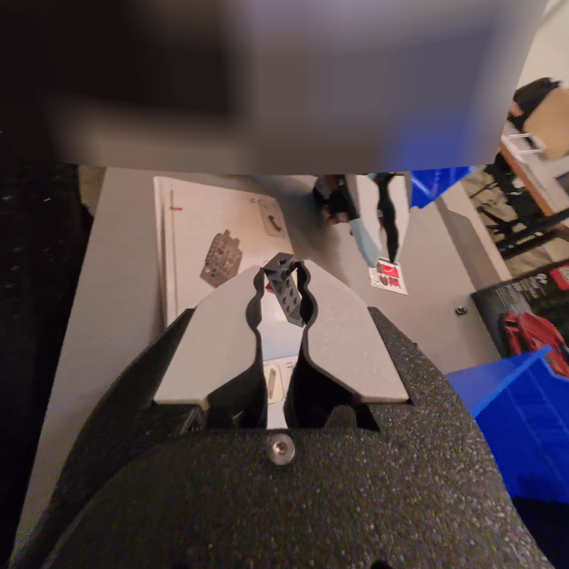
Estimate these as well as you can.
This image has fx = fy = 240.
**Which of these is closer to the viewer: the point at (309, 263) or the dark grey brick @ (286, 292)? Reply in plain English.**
Between the point at (309, 263) and the dark grey brick @ (286, 292), the lens is nearest to the point at (309, 263).

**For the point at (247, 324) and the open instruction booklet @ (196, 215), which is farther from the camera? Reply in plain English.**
Of the point at (247, 324) and the open instruction booklet @ (196, 215), the one sitting further away is the open instruction booklet @ (196, 215).

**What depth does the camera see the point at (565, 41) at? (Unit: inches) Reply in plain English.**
In this image, the depth of the point at (565, 41) is roughly 136.2 inches.

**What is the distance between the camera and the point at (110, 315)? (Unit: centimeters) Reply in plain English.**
From the viewpoint of this photo, the point at (110, 315) is 16.9 centimeters away.

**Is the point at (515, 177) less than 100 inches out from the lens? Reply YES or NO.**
YES

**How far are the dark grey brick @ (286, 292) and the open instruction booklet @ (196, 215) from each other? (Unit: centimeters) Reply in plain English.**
Straight-line distance, the dark grey brick @ (286, 292) to the open instruction booklet @ (196, 215): 13.9 centimeters.

